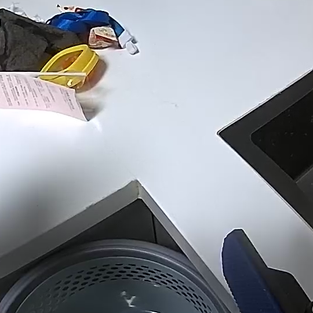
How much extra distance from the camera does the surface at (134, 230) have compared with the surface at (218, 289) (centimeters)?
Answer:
The surface at (134, 230) is 10.9 cm farther back.
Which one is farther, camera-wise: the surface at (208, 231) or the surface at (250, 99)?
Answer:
The surface at (250, 99) lies farther out.
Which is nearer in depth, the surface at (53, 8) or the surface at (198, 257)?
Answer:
It's the surface at (198, 257).
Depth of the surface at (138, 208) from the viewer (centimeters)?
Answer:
Close to 37.2 cm.
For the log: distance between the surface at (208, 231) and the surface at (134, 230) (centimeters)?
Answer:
Just about 11.5 cm.
